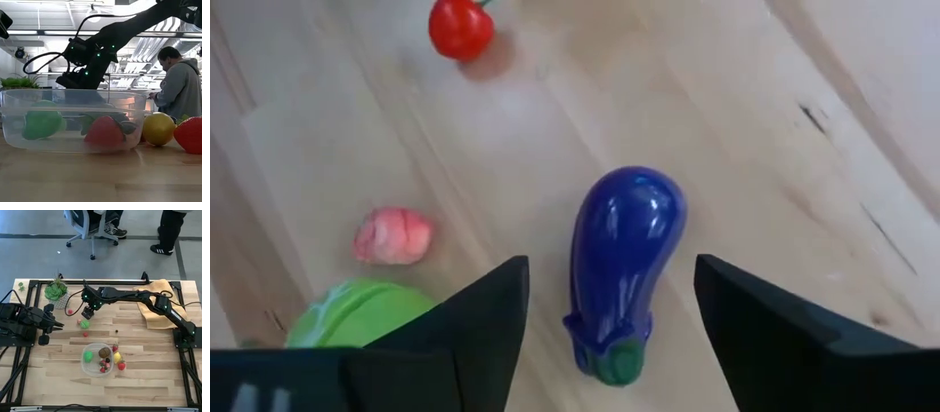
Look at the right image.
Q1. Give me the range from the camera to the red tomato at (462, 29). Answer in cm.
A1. around 14.4 centimetres

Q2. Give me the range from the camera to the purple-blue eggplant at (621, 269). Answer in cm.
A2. around 11.4 centimetres

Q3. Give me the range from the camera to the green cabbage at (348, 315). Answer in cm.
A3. around 11.6 centimetres

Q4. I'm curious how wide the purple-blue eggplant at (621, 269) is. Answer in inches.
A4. around 1.1 inches

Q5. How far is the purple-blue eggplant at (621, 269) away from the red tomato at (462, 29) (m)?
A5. around 0.110 metres

